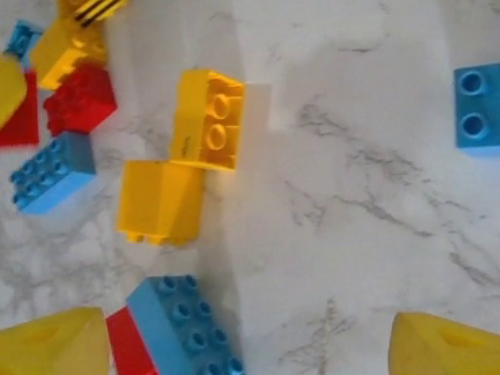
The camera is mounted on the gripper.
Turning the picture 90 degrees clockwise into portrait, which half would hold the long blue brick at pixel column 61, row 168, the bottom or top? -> top
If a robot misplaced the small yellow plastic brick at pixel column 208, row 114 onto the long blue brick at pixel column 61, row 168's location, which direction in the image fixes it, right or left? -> right
